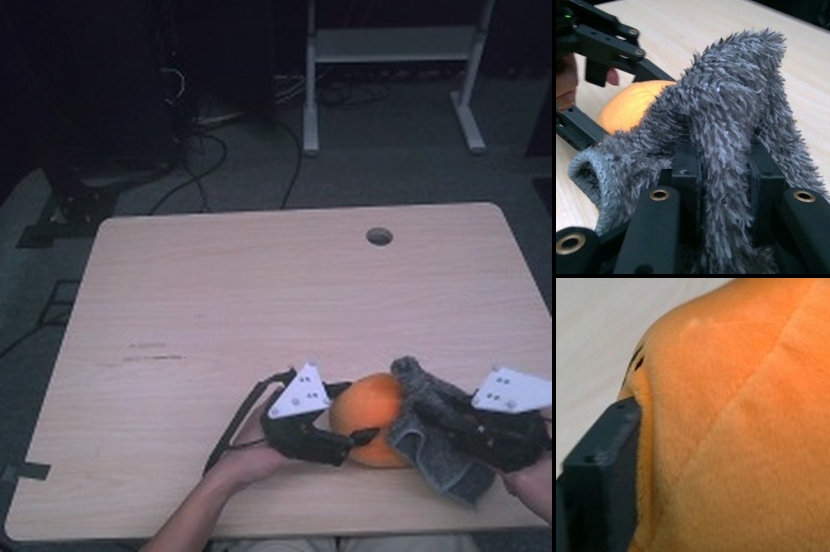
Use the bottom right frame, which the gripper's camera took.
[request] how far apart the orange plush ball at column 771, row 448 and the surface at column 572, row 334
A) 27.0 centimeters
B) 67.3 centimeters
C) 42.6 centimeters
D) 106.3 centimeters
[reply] A)
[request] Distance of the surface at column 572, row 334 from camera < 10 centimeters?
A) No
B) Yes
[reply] A)
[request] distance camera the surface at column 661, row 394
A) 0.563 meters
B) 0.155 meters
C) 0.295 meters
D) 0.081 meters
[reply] D)
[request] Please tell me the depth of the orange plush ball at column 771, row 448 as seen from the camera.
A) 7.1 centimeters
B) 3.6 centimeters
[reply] A)
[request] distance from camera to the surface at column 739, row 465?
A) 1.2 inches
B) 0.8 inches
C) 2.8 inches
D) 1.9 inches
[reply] C)
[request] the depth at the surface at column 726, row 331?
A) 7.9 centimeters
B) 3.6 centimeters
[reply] A)
